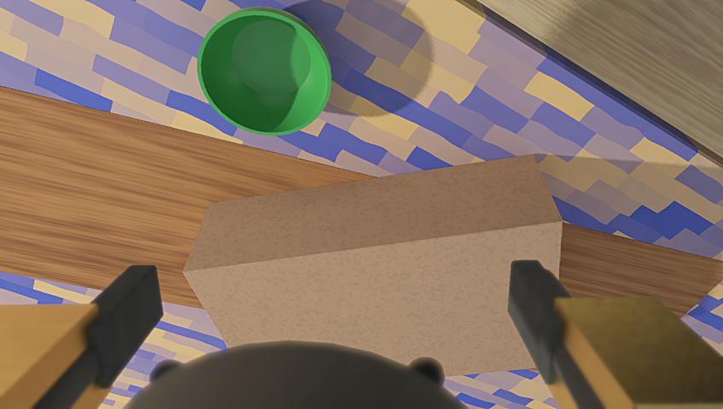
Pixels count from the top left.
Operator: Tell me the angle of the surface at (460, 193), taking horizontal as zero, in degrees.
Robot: 90°
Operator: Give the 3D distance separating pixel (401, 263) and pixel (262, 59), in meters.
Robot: 0.163 m
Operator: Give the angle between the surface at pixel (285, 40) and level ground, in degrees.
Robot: 0°
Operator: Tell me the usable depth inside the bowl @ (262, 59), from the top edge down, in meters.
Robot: 0.027 m
